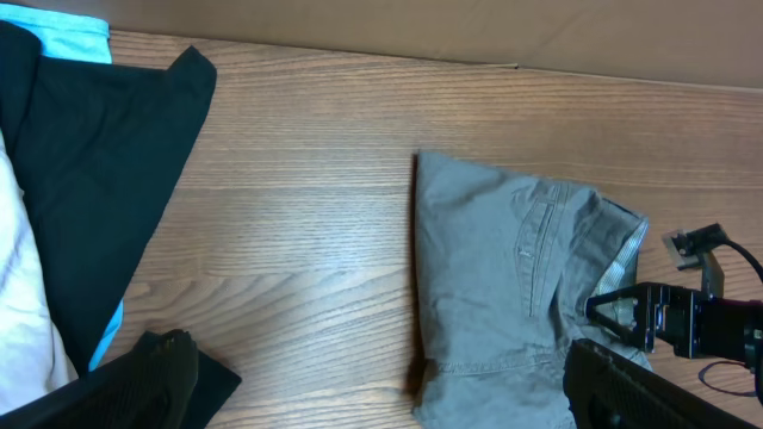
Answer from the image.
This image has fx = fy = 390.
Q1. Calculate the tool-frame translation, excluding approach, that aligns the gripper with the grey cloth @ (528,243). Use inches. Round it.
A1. Right by 7 inches, then down by 6 inches.

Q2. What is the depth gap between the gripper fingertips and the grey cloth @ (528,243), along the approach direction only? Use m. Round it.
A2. 0.32 metres.

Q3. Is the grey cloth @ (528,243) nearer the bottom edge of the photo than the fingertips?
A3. No.

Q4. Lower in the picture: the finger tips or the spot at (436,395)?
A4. The spot at (436,395).

